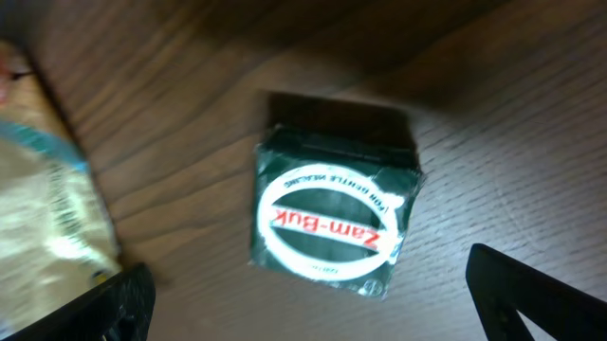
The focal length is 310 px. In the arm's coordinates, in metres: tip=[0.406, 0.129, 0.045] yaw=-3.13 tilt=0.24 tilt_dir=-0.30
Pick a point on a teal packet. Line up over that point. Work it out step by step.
Teal packet: at (338, 185)
Spot straight below the gripper: (317, 233)
Offset right in the picture: about 0.007 m
Offset up in the picture: about 0.021 m
Picture right, in the arm's axes = (cos(yaw), sin(yaw)) = (cos(-3.13), sin(-3.13)) = (-1.000, -0.012)
Picture up, in the arm's axes = (-sin(yaw), cos(yaw)) = (0.012, -1.000)
Move = offset right * picture right + offset up * picture up = 0.007 * (-1.000, -0.012) + 0.021 * (0.012, -1.000) = (-0.007, -0.021) m
Goal = tip + move = (0.406, 0.129) + (-0.007, -0.021) = (0.399, 0.108) m
Length of the move = sqrt((-0.007)^2 + (-0.021)^2) = 0.022 m
Already lined up (within 0.02 m)? 0.022 >= 0.02, so no
